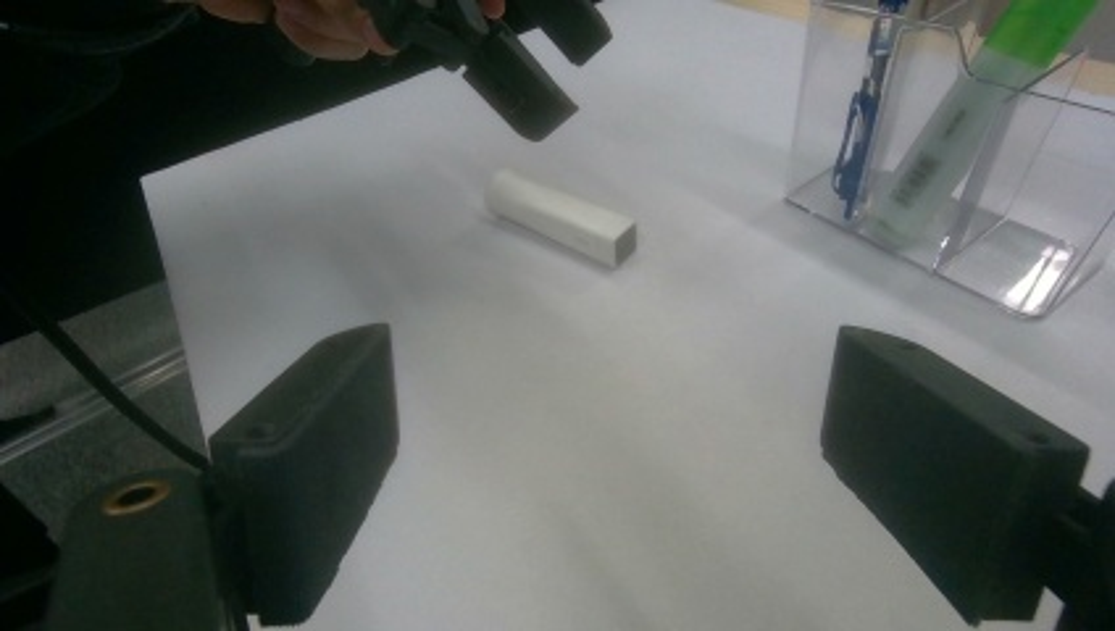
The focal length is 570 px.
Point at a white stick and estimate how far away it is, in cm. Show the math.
Location: (558, 219)
Opposite edges: (552, 240), (569, 196)
Size in pixels = sqrt((569 - 552)^2 + (240 - 196)^2) = 47 px
True size ≈ 2.4 cm
Distance from the camera = focal length * true size / size in pixels = 570 * 2.4 / 47 = 29.1 cm
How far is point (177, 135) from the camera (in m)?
1.015
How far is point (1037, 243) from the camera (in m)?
0.209
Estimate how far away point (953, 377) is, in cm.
7.9
